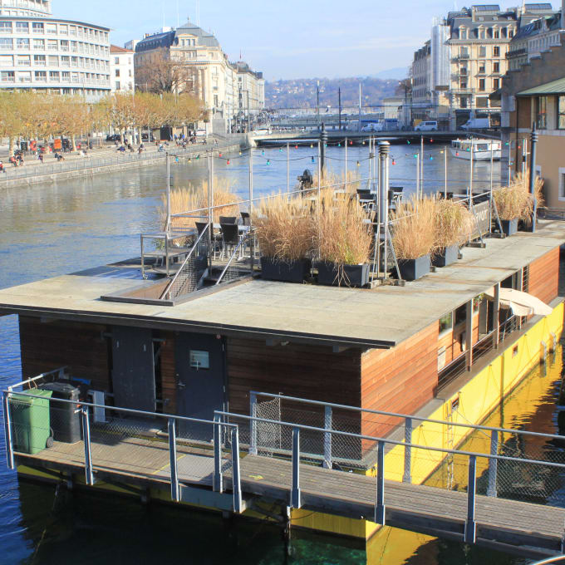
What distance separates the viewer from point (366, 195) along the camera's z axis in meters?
22.7

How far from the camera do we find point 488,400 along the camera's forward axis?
17.1 m

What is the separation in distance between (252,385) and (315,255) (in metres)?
3.44

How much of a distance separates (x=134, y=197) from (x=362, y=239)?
48.8m

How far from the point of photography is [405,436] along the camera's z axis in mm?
11609

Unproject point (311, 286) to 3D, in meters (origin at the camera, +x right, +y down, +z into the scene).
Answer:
(0.51, 0.06, 15.24)

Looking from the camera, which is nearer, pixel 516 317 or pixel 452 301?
pixel 452 301

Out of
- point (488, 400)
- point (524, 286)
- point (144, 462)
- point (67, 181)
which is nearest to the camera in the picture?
point (144, 462)

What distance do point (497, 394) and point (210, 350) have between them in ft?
24.1

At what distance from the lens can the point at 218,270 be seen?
16797mm

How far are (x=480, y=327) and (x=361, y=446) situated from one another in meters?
7.29

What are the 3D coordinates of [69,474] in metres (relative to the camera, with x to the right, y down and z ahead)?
(-3.26, 2.93, 13.47)

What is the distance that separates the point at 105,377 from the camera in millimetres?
13664

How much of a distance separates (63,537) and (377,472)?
5.40 meters

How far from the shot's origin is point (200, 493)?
11336 millimetres

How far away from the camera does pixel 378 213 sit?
15891mm

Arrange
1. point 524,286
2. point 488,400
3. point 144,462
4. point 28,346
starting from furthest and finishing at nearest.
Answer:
point 524,286
point 488,400
point 28,346
point 144,462

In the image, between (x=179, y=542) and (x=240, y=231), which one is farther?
(x=240, y=231)

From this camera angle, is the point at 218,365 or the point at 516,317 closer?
the point at 218,365

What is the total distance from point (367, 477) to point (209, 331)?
9.51 feet

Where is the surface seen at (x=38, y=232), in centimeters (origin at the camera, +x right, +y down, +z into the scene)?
(-1276, -263, 4609)

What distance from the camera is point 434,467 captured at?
1403cm

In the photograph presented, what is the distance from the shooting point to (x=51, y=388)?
42.7ft
